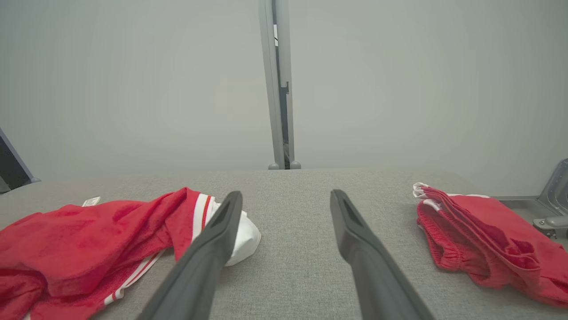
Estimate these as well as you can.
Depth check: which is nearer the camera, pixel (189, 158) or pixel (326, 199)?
Pixel (326, 199)
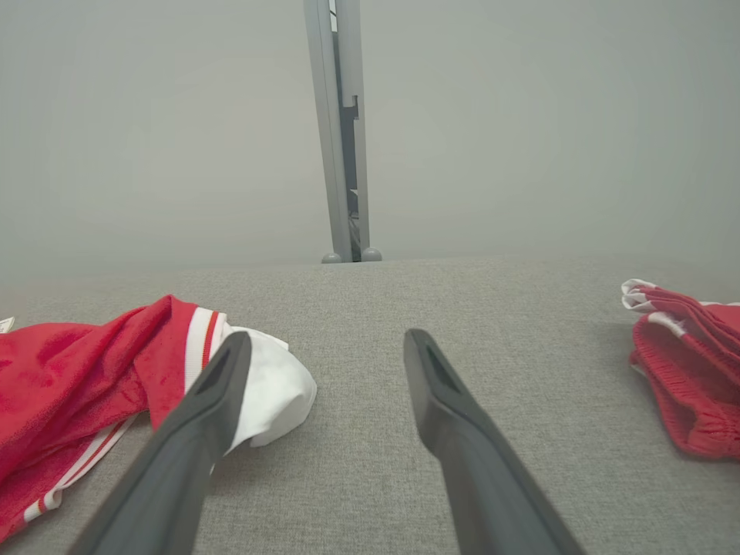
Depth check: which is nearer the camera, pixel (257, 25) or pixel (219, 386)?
Pixel (219, 386)
